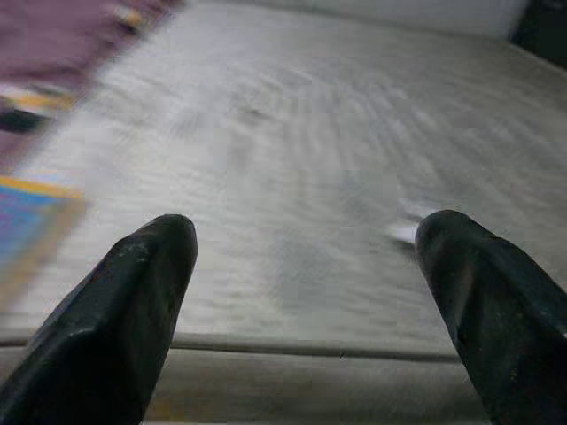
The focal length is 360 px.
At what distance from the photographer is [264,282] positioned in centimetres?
30.9

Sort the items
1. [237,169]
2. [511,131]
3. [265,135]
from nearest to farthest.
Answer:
[237,169], [265,135], [511,131]

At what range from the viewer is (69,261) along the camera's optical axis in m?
0.303

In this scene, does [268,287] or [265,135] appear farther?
[265,135]

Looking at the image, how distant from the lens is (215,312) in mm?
281

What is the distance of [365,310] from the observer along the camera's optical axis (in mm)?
302

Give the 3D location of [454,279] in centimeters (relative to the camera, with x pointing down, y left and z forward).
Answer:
(1.6, -3.9, 8.5)

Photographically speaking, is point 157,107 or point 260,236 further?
point 157,107

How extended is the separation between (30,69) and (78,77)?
2.35 inches

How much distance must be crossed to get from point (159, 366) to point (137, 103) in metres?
0.545

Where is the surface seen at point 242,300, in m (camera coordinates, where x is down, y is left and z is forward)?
(0.071, 0.035, 0.293)

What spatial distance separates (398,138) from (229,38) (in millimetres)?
538

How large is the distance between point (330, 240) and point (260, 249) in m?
0.073

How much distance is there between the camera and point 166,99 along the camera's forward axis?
56.9 centimetres

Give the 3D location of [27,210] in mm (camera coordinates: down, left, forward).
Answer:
(-2, 234, 326)

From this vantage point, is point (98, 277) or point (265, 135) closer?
point (98, 277)

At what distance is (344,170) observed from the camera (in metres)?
0.473

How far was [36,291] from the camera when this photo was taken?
276 millimetres

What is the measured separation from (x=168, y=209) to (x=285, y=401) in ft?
0.694

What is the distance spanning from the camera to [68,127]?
0.468 metres

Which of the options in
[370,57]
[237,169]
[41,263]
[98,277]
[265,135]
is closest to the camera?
[98,277]

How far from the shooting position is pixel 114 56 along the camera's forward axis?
27.02 inches

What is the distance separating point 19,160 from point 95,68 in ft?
0.955
